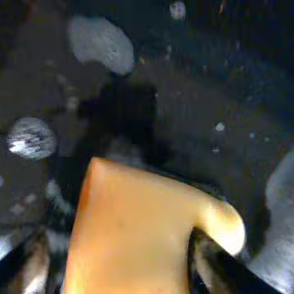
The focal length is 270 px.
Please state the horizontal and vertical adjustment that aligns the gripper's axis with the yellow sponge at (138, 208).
0.007 m right and 0.018 m up
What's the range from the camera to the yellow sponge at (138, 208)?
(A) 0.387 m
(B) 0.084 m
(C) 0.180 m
(B)
